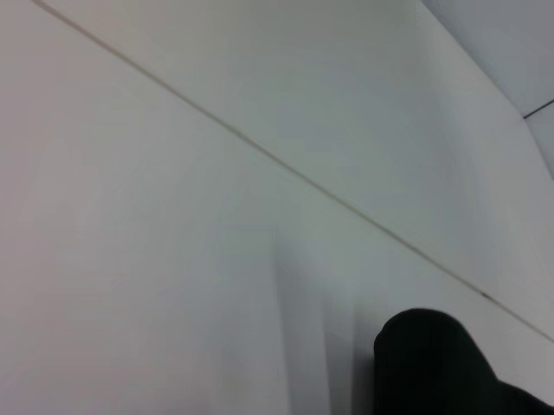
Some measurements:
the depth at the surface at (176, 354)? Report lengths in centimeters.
19.6
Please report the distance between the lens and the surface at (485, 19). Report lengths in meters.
0.872
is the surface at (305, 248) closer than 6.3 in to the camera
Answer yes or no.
No.
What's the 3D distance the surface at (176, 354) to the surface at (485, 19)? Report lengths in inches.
33.9
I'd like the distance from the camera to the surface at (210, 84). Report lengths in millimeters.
302
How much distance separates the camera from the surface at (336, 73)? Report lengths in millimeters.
448
